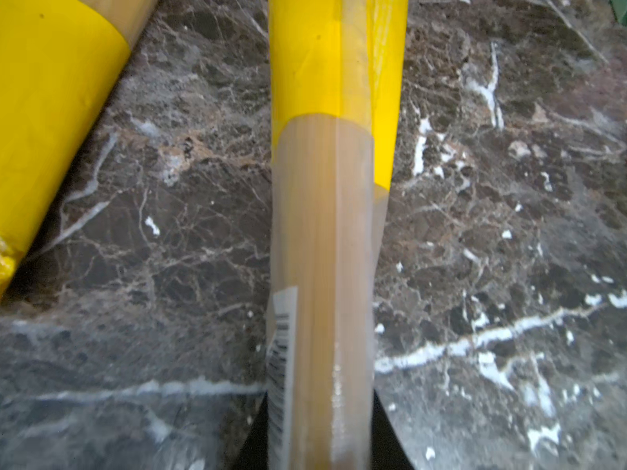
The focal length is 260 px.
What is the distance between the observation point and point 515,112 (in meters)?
0.177

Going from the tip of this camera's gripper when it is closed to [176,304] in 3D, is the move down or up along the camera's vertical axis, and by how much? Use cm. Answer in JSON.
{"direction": "up", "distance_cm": 1.9}

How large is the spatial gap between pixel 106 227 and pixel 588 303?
25.8 cm

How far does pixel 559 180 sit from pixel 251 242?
19.9cm

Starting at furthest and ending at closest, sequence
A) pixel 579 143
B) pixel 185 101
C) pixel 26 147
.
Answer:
pixel 579 143 > pixel 185 101 > pixel 26 147

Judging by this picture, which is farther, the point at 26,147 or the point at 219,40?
the point at 219,40

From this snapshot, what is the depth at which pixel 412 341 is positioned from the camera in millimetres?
131

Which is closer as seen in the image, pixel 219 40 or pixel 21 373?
pixel 21 373

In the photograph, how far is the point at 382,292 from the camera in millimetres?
134

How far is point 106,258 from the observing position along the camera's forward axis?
121mm

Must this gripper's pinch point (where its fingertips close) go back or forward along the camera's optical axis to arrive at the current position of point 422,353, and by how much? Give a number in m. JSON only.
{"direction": "forward", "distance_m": 0.035}

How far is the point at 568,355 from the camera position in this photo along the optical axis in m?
0.141

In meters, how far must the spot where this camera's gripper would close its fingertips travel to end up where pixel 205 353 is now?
0.053

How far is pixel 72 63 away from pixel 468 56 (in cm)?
23.2

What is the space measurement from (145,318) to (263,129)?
0.104 metres

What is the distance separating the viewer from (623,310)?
0.152 meters

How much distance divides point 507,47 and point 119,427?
0.312m

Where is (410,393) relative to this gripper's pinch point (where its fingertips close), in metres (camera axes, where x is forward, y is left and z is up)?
(0.029, -0.044, -0.021)

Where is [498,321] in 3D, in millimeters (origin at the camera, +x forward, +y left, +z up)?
(140, -99, -43)

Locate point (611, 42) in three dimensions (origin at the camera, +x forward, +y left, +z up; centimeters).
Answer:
(21.1, -25.1, 15.1)

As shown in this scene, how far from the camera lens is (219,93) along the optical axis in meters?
0.148

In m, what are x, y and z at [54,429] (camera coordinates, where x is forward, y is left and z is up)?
(0.105, 0.098, -0.069)

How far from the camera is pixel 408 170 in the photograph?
154 mm

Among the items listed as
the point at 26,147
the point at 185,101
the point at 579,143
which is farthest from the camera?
the point at 579,143

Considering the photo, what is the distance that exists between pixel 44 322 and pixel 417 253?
171 mm

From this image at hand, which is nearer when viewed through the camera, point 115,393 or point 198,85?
point 115,393

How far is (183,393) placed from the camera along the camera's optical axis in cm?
11.3
